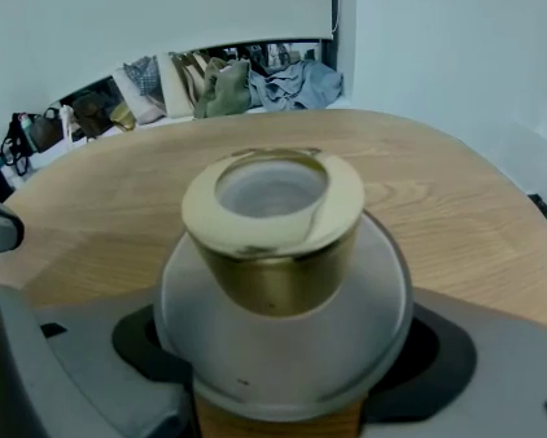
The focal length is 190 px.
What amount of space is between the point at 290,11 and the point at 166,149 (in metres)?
0.73

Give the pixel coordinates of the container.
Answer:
(278, 270)

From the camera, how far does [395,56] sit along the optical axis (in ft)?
1.39

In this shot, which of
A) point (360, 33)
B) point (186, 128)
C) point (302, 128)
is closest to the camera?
point (302, 128)

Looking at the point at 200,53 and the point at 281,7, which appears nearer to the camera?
the point at 281,7

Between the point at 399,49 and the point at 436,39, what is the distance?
152mm

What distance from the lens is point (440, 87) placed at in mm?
464

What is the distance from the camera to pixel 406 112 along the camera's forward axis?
55.6 centimetres

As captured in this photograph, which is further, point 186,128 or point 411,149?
point 186,128

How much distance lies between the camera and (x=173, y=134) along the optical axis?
33.8 centimetres

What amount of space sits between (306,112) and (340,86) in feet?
1.40

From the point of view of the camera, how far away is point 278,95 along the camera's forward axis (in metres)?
0.60

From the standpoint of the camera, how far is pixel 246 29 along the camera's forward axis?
0.54 m

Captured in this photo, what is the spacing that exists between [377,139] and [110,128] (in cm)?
109.0

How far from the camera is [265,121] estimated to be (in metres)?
0.34

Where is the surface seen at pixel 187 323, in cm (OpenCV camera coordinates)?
(-3.1, 3.9, 6.8)

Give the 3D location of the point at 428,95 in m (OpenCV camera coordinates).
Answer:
(0.567, -0.429, 0.495)

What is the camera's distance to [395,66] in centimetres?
44.8
